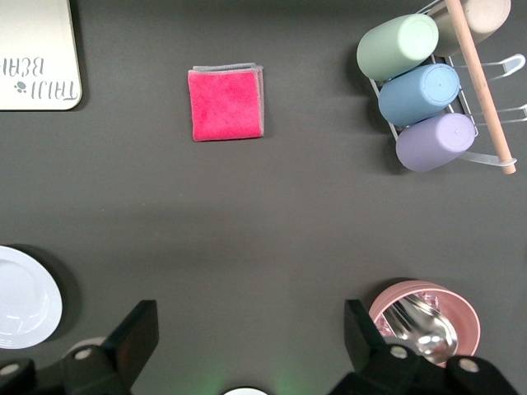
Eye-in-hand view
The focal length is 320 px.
Would the pink cloth at (226,92) be narrow enough for fingers opened to 60 mm? Yes or no?

no

Going by the image alone, is the pink cloth at (226,92) on the right or the left of the plate at (30,294)?

right

With the plate at (30,294) as the fixed target, is the pink cloth at (226,92) moved down or up in the image?

down

